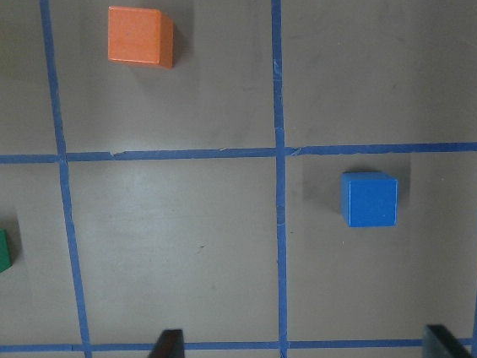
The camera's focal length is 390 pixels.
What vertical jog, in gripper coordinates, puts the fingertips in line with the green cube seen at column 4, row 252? 3.8 cm down.
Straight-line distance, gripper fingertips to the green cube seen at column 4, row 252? ~44.2 cm.
